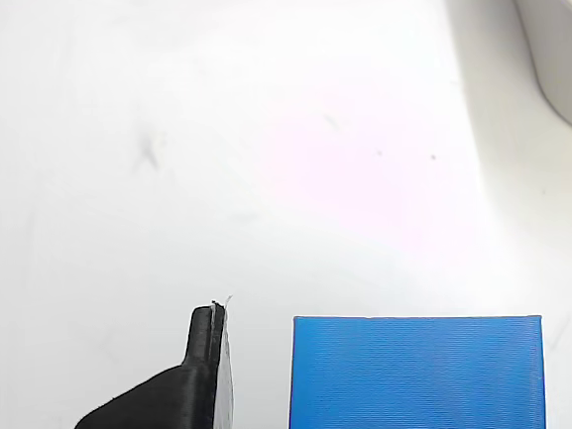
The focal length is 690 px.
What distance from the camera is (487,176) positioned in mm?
301

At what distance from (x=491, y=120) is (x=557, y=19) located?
0.217 feet

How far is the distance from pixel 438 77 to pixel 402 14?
4.5 centimetres

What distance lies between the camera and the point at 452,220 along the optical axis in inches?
11.46

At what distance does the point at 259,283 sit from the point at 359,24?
0.150 metres

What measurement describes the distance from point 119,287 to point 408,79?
169 millimetres

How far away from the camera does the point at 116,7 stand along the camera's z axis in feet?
1.174

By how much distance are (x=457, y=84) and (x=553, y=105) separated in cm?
5.0

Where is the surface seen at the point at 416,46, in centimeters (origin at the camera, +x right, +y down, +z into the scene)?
(6.7, -8.6, 33.6)

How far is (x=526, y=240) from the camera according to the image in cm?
28.5

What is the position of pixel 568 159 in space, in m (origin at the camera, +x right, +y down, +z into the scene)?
(0.136, -0.027, 0.303)

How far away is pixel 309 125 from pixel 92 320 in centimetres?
13.3

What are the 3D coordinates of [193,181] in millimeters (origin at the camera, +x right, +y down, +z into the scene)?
(-41, -15, 304)

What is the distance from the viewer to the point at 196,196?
30.0 centimetres

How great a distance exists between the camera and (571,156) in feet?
0.997

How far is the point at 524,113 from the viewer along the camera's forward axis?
316 millimetres

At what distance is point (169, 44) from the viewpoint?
343mm

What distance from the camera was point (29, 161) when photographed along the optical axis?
0.313 m
